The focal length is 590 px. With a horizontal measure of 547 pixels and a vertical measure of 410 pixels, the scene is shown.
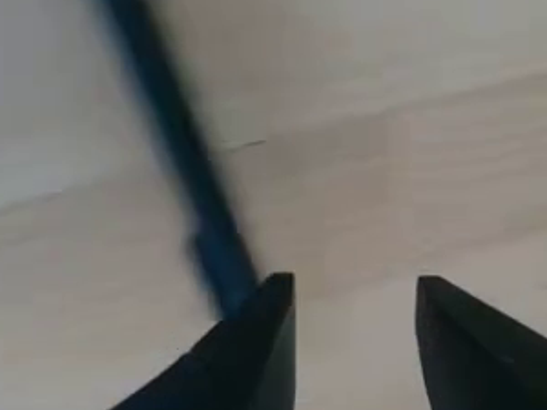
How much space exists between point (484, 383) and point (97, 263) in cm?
8.8

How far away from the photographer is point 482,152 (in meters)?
0.14

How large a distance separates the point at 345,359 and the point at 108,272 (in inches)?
2.63

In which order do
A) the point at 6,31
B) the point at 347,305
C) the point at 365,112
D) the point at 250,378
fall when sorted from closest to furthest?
the point at 250,378 → the point at 6,31 → the point at 365,112 → the point at 347,305

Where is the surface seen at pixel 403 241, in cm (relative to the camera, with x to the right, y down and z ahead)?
(3.2, 0.9, 14.6)

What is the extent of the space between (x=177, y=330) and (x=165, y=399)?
8.1 centimetres

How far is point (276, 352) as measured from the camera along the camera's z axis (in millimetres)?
82

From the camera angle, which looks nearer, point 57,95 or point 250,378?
point 250,378

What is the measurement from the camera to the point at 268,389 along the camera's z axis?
0.249ft

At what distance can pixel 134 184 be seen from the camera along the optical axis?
12.6cm

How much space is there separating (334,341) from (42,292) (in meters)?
0.07

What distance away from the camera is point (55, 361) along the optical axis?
140 millimetres

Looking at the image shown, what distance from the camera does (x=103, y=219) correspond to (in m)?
0.13

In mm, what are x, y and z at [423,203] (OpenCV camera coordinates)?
(37, 0, 142)

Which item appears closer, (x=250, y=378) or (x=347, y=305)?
(x=250, y=378)

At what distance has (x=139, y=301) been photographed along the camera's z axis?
137mm

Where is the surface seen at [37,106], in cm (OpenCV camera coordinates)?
(-4.6, -1.9, 11.5)

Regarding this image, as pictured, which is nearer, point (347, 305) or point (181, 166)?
point (181, 166)

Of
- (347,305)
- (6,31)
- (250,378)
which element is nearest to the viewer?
(250,378)

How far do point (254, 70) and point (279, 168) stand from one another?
23 millimetres

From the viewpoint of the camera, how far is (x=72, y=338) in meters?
0.14

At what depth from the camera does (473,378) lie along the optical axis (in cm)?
7.7

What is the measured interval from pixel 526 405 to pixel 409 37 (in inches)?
3.32
